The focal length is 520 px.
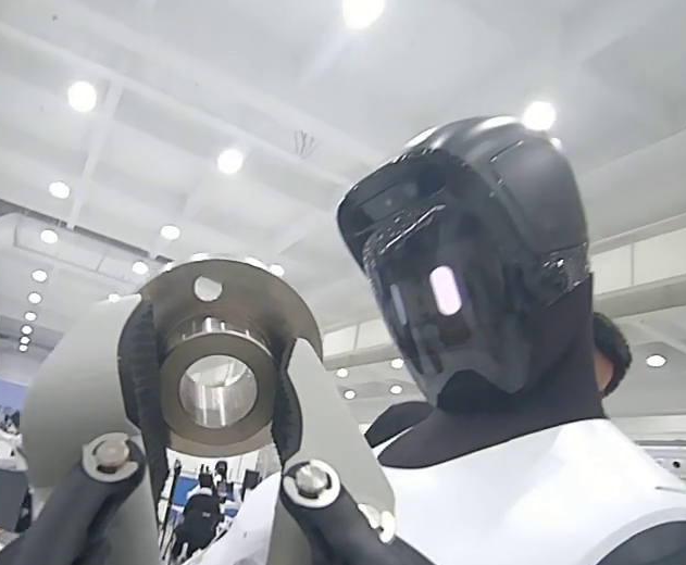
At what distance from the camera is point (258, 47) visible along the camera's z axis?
20.138 feet

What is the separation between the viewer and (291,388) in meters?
0.112

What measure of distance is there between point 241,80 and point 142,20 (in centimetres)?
129.1

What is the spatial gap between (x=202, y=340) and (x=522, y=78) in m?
7.041

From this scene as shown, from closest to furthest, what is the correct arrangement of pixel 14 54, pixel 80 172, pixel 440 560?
pixel 440 560 → pixel 14 54 → pixel 80 172

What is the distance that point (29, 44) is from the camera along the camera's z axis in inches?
225.15

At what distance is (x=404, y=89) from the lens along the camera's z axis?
21.835 feet

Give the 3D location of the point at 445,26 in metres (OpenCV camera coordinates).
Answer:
(1.006, -2.609, 6.030)

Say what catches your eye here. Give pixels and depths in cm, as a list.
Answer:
- round metal flange [222,355]: 12.4 cm

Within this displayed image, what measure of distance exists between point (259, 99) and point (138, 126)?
168.1 centimetres

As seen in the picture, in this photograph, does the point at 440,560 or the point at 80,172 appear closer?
the point at 440,560

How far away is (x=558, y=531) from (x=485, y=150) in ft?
0.857

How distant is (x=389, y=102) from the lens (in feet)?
22.232

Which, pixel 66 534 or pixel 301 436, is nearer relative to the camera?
pixel 66 534

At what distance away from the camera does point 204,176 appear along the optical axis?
7.390 m

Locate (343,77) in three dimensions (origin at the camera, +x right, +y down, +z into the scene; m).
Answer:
(-0.026, -2.357, 6.505)

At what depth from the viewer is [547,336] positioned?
1.422ft

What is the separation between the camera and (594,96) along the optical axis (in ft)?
21.954
